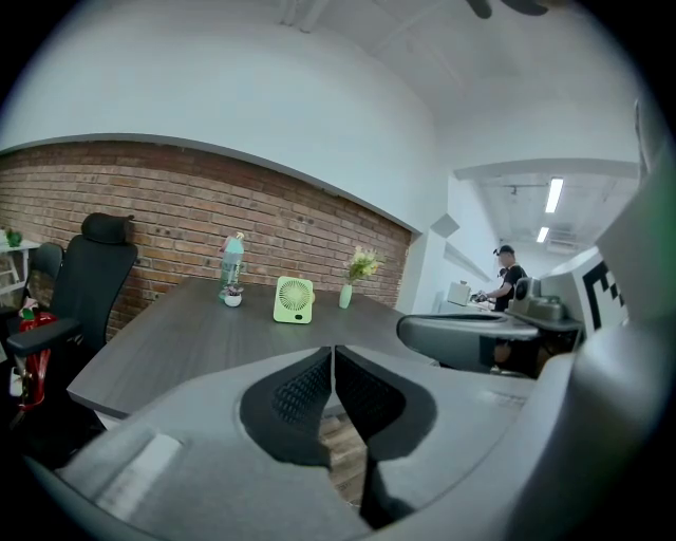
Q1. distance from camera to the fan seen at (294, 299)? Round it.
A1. 55 centimeters.

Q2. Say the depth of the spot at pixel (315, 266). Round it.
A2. Somewhere near 106 centimeters.

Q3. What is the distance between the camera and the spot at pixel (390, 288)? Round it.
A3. Its depth is about 149 centimeters.

